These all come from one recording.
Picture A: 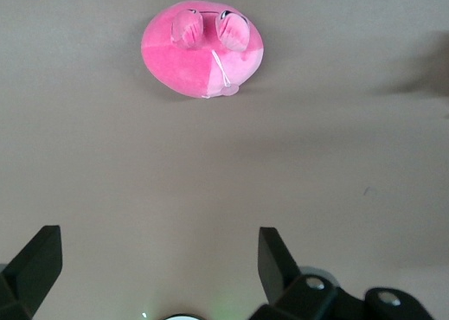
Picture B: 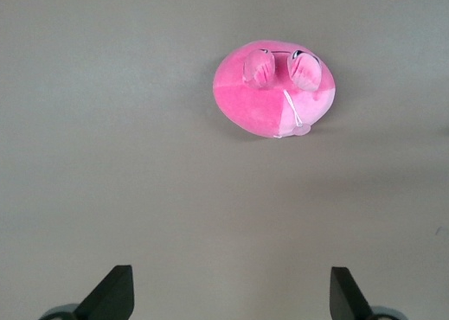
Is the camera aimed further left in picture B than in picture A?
yes

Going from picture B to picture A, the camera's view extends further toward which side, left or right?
right

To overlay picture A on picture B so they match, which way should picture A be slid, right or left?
right

